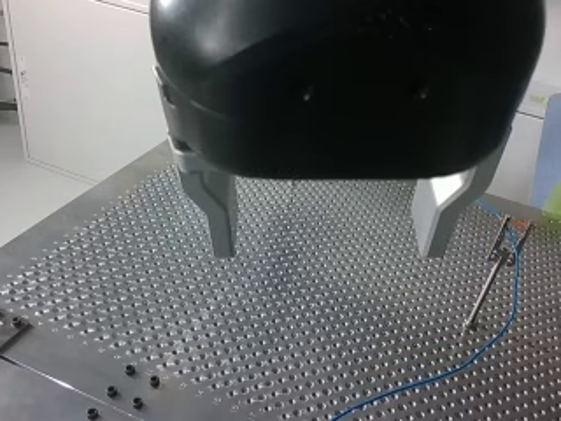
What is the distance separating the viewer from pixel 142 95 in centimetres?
175.0

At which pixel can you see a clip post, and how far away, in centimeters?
(495, 272), 65.4 centimeters

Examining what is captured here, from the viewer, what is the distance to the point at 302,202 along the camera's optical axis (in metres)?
0.897

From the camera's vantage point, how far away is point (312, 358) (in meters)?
0.610

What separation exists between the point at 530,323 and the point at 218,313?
1.387 ft

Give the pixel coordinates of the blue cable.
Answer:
(474, 356)

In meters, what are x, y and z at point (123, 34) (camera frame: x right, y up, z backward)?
(-0.481, 0.540, -1.664)

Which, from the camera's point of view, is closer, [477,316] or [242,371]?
[242,371]

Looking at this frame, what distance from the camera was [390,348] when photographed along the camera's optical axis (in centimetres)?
64.2

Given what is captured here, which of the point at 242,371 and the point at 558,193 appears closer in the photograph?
the point at 242,371

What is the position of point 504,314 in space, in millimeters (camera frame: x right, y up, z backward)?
(307, -143, -726)

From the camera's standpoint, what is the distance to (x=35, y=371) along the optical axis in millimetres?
542

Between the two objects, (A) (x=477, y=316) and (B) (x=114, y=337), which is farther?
(A) (x=477, y=316)

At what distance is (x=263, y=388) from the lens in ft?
1.854

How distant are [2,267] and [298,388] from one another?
0.392 m

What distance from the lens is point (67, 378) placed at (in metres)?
0.540

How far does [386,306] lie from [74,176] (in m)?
1.646

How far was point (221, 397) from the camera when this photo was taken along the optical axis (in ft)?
1.794

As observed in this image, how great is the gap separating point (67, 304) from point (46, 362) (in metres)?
0.087
